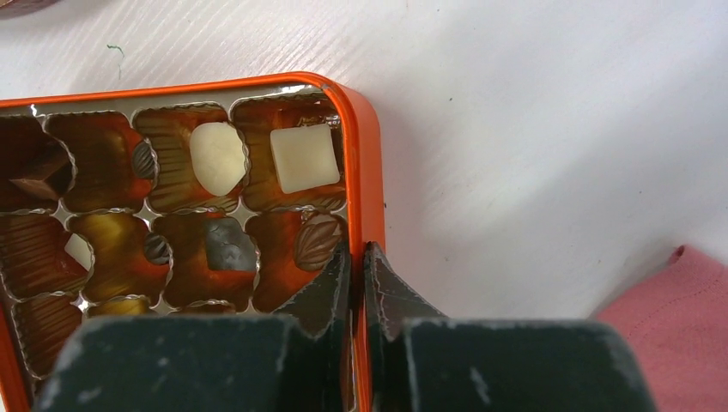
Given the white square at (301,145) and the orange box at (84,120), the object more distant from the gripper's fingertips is the orange box.
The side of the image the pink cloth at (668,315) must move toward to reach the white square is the left.
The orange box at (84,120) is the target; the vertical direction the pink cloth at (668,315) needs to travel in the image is up.
